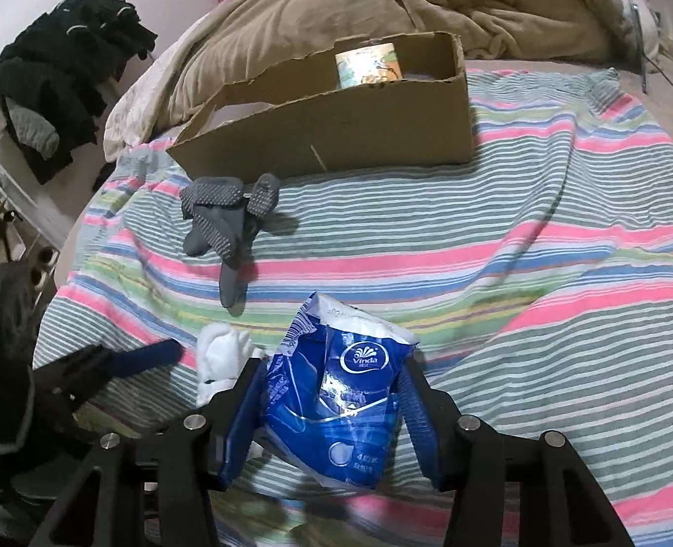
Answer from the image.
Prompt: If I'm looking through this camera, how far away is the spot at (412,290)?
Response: 16.5 centimeters

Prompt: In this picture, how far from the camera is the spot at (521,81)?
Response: 24.1 centimeters

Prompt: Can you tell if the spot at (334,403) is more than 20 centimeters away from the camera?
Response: no

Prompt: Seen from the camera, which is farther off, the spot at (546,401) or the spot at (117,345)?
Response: the spot at (117,345)

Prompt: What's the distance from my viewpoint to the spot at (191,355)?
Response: 20.3 centimeters

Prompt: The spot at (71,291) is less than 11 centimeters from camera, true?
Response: no

